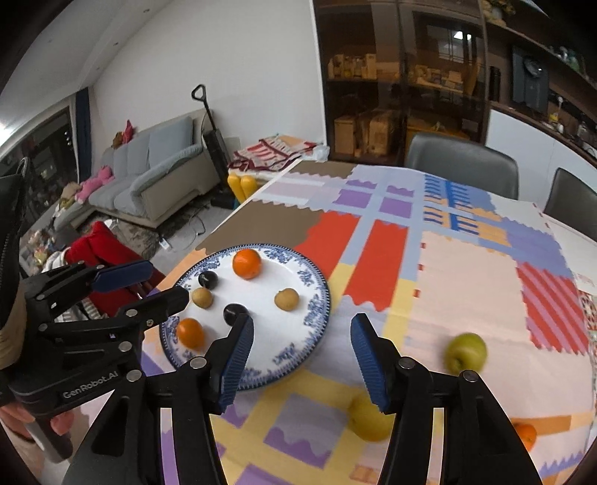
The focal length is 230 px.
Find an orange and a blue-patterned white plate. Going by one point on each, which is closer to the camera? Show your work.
Orange: pixel (247, 260), depth ≈ 29.1 cm
Blue-patterned white plate: pixel (287, 337), depth ≈ 23.6 cm
Comparison: 23.6 < 29.1
Closer to the camera: blue-patterned white plate
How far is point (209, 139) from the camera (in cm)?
157.9
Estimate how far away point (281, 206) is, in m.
0.447
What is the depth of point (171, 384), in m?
0.065
